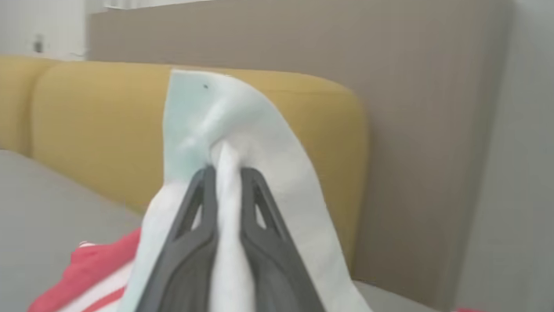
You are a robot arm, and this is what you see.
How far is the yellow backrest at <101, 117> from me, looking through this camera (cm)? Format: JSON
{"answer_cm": 98.3}

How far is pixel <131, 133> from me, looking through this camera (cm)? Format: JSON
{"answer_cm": 90.0}

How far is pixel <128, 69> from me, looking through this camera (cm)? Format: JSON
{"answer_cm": 99.9}

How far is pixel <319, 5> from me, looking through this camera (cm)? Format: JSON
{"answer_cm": 90.2}

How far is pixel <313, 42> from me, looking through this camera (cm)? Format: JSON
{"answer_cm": 91.8}

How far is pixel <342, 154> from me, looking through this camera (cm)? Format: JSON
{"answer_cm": 75.9}

